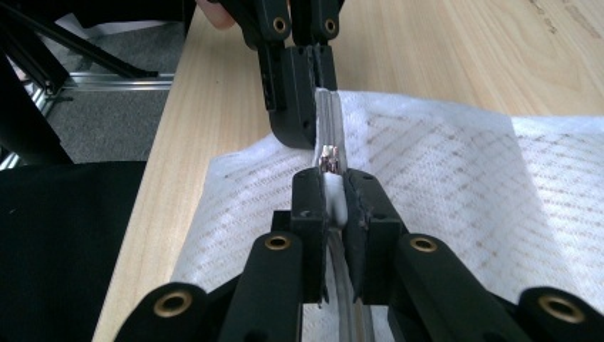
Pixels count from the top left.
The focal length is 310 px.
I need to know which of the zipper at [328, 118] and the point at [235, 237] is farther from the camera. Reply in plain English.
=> The point at [235, 237] is farther.
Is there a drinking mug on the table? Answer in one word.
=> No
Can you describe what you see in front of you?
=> Two black grippers are working at a light wooden table, holding a narrow grey-white strip with a shiny metallic piece on it, which looks like a zipper. Below it lies a white, textured cloth or pouch. Grey carpet and some dark fabric are visible to the left of the table.
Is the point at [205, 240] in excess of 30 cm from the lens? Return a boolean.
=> False
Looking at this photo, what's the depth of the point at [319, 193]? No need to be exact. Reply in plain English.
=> Looks like 8 cm.
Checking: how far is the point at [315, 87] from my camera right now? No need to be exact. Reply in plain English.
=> About 12 cm.
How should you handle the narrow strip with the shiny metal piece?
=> Keep it straight and pull gently.
